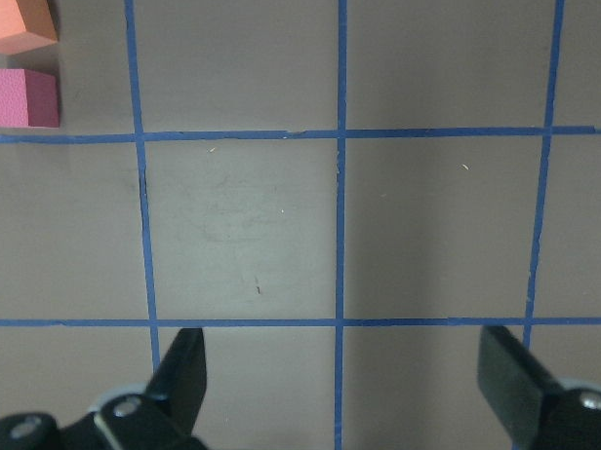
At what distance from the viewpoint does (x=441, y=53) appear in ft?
1.675

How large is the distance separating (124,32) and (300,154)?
24.3cm

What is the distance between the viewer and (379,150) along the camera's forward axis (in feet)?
1.757

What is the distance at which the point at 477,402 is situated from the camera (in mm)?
596

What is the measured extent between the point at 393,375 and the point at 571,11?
47.8 cm

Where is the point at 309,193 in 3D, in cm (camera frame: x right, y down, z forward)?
(1.1, -3.8, 54.9)

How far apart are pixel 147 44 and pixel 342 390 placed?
48.8cm

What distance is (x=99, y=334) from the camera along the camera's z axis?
59.7 cm

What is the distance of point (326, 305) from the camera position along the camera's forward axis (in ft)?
1.892

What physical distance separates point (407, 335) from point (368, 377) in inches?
3.01

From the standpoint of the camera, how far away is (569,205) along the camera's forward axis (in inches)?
21.24

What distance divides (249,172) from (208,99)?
96 mm

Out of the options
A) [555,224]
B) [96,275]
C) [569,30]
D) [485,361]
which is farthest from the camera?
[96,275]

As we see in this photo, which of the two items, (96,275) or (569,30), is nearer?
(569,30)

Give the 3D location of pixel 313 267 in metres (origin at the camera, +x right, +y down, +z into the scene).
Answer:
(0.016, 0.053, 0.567)

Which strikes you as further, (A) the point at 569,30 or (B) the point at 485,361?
(A) the point at 569,30

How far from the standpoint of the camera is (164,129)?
540 millimetres

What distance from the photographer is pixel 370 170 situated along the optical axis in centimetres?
54.0

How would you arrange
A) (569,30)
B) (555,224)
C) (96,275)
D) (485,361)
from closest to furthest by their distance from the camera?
(485,361)
(569,30)
(555,224)
(96,275)

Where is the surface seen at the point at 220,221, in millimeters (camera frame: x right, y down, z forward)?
(-97, -4, 560)

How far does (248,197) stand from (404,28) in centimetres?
26.2

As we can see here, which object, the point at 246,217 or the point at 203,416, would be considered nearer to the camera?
the point at 246,217

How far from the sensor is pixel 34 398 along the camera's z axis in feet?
2.029
